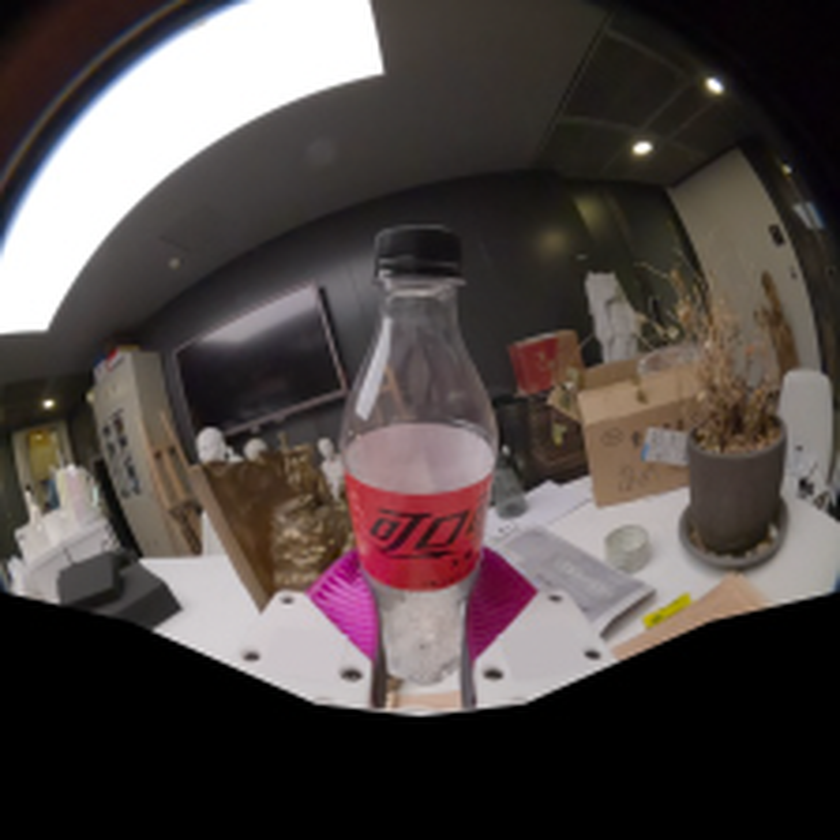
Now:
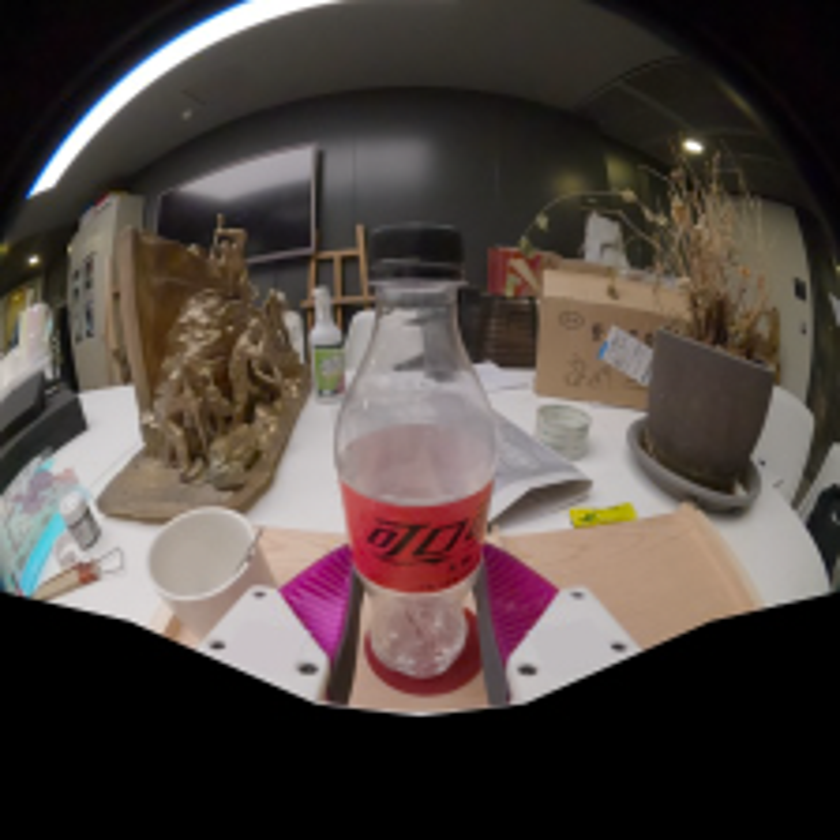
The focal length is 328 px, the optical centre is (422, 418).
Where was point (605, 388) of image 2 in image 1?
[653, 481]
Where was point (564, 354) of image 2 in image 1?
[613, 467]
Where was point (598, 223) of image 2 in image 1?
[595, 281]
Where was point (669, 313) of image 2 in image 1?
[692, 394]
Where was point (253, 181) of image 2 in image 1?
[265, 330]
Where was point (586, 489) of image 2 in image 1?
[653, 598]
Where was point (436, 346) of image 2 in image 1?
moved
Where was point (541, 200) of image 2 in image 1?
[538, 278]
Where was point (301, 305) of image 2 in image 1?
hidden
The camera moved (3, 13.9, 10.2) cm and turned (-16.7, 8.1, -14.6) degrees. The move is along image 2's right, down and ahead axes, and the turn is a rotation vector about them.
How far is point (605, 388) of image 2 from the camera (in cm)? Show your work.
Match in image 1: (653, 481)
Lens distortion: too large to triangulate
Estimated depth ≈ 60.7 cm
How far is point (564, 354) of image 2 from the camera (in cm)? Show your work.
Match in image 1: (613, 467)
Lens distortion: too large to triangulate
Estimated depth ≈ 61.9 cm
